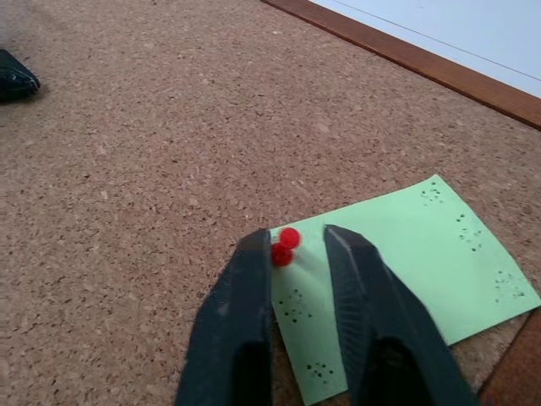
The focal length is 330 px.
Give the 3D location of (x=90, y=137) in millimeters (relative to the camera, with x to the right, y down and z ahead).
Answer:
(-78, -30, 147)

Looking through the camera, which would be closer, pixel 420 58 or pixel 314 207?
pixel 314 207

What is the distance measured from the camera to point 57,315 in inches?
3.96

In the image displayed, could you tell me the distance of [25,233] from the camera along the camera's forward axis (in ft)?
0.389

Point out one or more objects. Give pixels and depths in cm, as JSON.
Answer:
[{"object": "red pushpin", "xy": [286, 245], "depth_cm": 10.3}]

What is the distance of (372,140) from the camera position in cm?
13.9

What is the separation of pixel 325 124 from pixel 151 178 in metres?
0.077

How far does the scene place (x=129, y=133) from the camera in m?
0.148

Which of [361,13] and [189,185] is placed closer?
[189,185]

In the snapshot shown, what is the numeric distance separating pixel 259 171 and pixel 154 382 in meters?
0.079

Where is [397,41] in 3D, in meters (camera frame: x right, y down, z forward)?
(0.073, -0.090, 0.181)

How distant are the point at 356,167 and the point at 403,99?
51mm

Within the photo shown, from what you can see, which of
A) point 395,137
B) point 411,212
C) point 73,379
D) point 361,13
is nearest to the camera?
point 73,379

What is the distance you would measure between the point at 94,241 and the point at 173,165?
0.042 metres

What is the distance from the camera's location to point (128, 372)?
90 millimetres

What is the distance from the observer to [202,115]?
15.3cm

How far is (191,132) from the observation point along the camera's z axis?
0.146 metres

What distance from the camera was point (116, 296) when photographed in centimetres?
10.3
